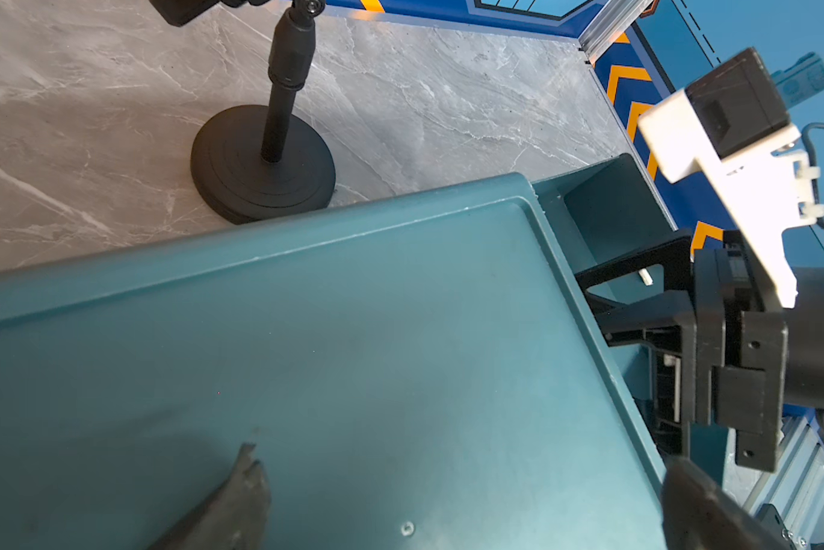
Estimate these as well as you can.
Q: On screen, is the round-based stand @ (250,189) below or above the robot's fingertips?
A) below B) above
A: B) above
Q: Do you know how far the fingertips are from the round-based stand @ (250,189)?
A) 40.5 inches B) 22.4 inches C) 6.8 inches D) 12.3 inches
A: D) 12.3 inches
